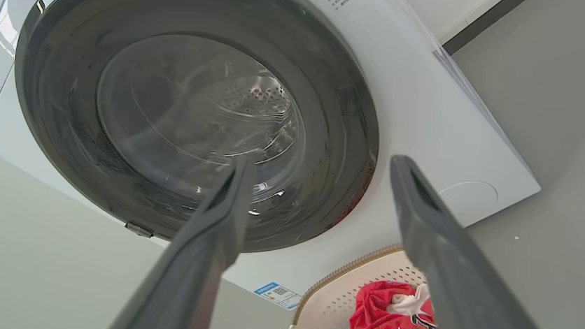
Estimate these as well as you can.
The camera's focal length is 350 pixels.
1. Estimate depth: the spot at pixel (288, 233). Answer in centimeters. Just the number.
59.0
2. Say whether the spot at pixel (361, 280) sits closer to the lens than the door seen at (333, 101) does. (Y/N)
N
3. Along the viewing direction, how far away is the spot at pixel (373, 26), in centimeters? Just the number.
38.3
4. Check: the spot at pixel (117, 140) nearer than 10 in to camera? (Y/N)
N
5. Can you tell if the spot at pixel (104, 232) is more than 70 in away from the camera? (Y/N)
N
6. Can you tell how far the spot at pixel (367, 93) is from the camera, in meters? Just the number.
0.394
